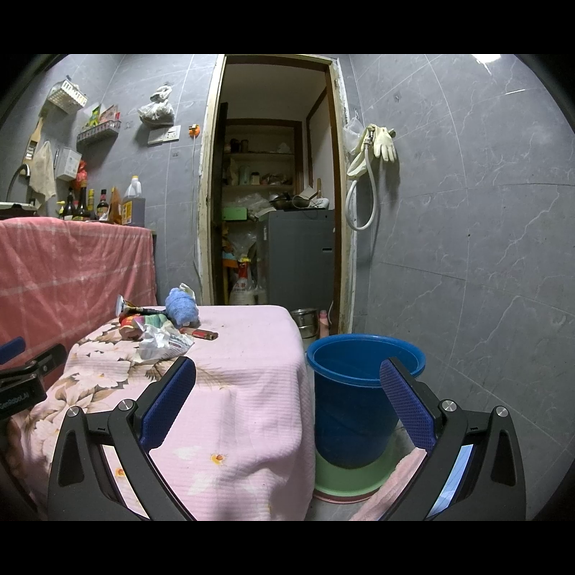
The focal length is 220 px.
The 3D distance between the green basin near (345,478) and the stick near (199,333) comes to 478 mm.
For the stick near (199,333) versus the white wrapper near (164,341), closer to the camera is the white wrapper.
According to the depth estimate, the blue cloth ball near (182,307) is 402 mm from the camera.
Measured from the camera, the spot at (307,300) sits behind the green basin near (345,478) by 1106 mm.
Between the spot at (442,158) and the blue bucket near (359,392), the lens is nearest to the blue bucket near (359,392).
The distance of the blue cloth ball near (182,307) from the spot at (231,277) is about 1582 mm.
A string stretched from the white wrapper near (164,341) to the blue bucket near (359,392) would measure 326 mm.
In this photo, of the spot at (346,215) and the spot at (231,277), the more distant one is the spot at (231,277).
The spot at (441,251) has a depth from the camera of 616 mm.
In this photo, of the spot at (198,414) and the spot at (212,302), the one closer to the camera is the spot at (198,414).
